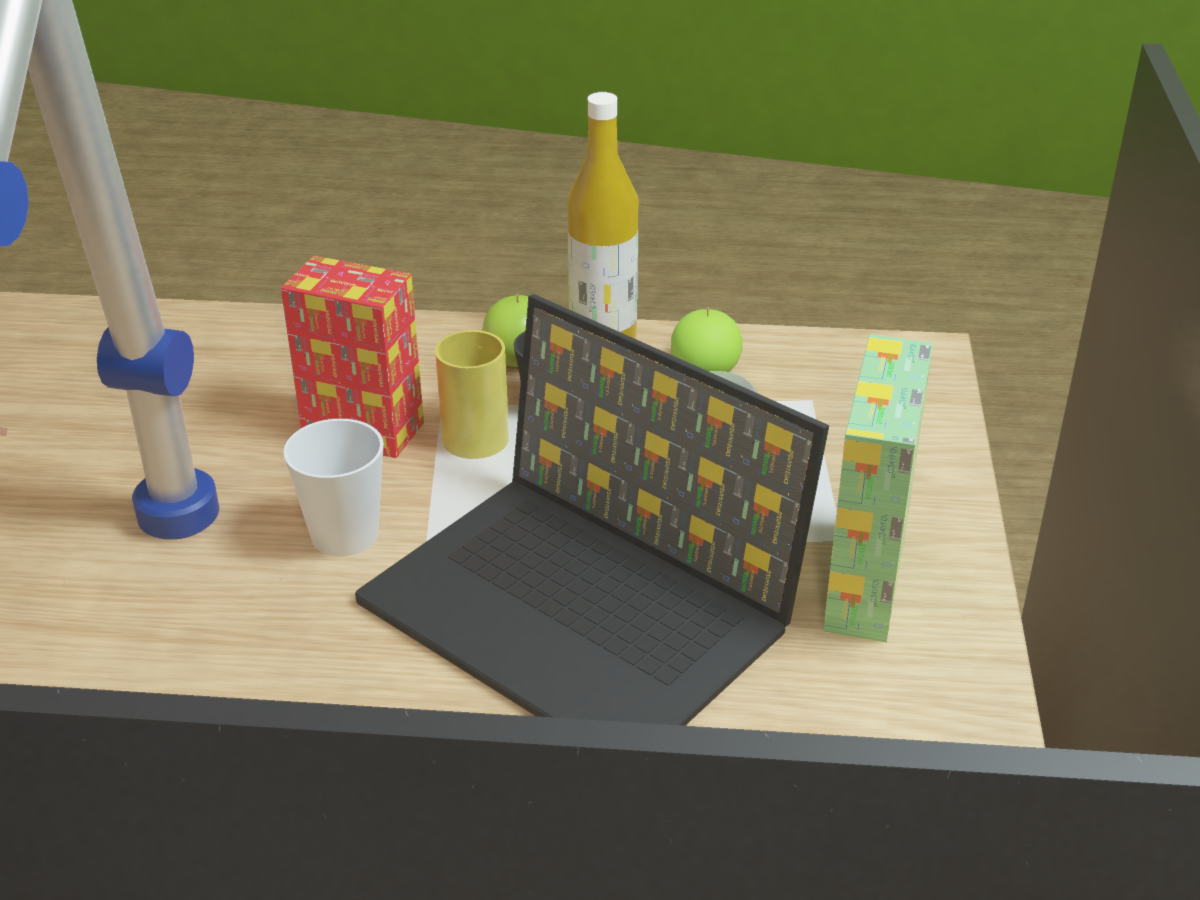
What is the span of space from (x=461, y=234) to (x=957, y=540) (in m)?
2.409

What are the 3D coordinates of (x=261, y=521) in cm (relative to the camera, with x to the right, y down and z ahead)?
(-33.2, 7.0, 154.8)

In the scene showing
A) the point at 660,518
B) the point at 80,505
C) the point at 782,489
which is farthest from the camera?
the point at 80,505

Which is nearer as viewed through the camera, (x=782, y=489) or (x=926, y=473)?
(x=782, y=489)

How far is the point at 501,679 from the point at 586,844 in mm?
476

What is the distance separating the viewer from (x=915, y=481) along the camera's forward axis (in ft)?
5.232

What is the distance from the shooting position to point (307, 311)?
5.099 feet

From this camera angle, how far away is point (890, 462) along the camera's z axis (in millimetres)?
1292

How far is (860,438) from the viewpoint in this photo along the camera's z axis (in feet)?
4.219

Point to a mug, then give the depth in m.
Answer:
[472,393], 1.578 m

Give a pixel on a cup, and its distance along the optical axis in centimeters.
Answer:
(343, 497), 145.1 centimeters

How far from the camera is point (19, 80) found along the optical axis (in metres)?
1.139

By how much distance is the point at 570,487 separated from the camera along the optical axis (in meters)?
1.528

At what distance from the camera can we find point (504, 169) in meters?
4.025

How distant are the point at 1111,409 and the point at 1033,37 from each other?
230.1 centimetres

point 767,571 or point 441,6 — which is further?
point 441,6

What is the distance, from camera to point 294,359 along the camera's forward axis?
1.597 metres

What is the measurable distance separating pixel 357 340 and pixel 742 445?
418 mm

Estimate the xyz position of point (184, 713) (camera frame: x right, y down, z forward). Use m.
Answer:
(-0.226, 0.143, 0.859)
